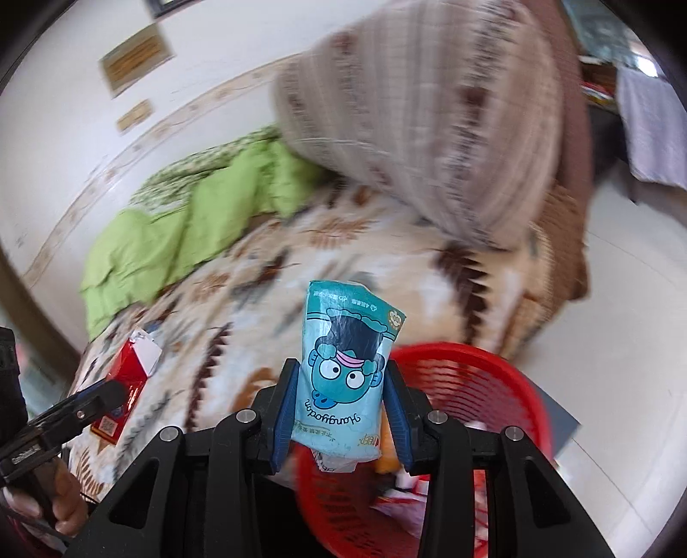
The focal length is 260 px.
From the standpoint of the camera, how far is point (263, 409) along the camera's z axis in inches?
3.38

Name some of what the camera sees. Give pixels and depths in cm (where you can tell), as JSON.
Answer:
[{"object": "red pack", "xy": [129, 378]}, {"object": "red slatted plastic basket", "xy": [472, 386], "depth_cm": 22.6}, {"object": "teal snack pouch", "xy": [346, 378], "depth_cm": 10.4}]

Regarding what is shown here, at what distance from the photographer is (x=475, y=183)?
217 mm

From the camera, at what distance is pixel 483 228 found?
25.8cm

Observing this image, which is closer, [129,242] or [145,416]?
[145,416]

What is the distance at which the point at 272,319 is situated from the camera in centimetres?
37.8

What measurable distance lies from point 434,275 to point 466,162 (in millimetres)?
146

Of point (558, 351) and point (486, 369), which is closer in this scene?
point (486, 369)

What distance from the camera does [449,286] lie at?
29.5cm

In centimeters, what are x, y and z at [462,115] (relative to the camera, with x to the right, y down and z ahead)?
(11.8, -17.3, 18.8)

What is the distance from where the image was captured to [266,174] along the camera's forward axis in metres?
0.757

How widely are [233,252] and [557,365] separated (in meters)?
0.955

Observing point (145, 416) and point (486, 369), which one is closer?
point (486, 369)

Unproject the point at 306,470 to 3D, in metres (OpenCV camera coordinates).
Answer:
(-0.028, 0.148, 0.188)

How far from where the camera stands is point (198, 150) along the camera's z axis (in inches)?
34.14

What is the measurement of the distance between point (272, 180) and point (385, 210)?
0.453 m

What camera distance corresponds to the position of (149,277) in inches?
26.76

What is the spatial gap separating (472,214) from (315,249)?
0.313 m
